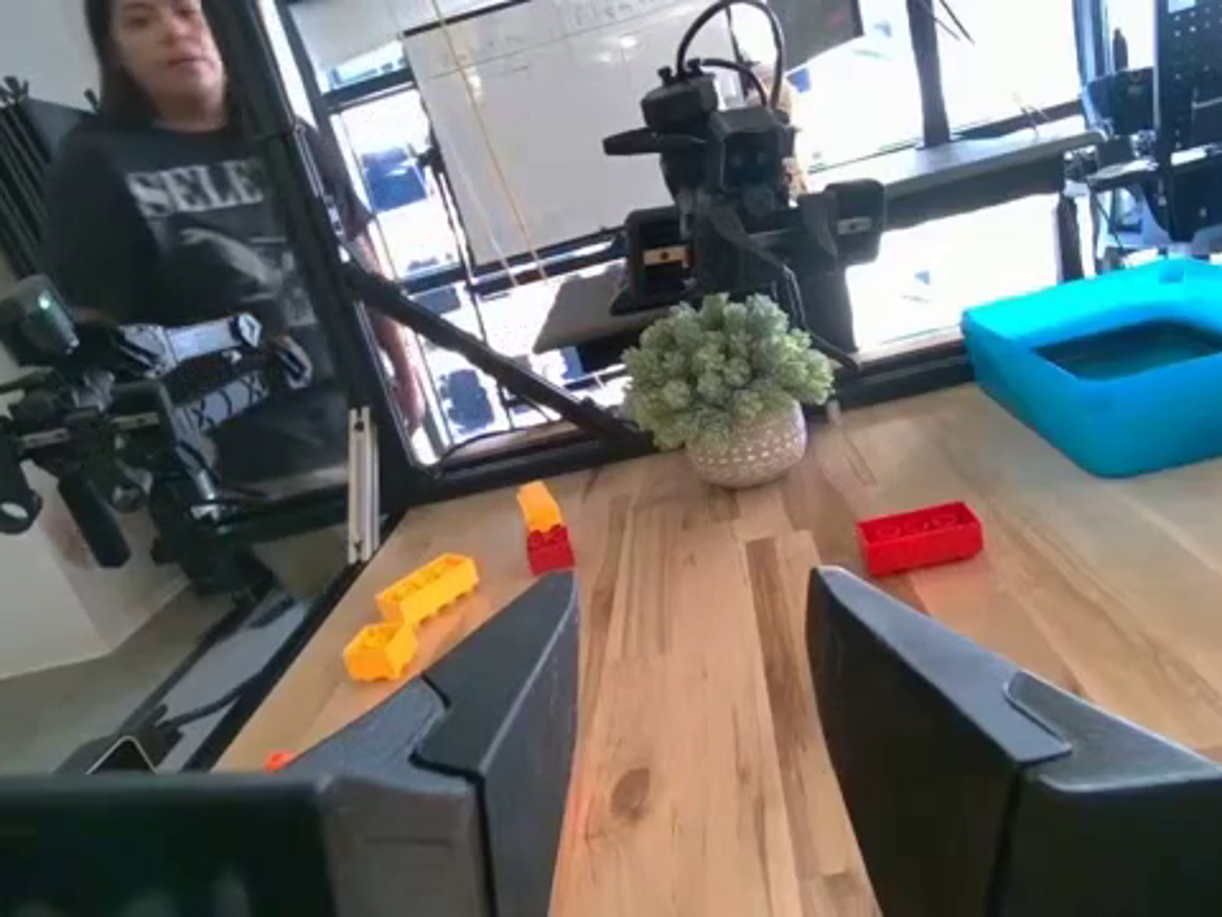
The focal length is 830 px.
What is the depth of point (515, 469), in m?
0.783
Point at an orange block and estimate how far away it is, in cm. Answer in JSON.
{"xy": [380, 653], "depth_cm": 49.7}
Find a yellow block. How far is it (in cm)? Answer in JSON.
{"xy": [543, 518], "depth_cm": 62.1}
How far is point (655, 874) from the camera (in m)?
0.313
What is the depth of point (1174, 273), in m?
0.694
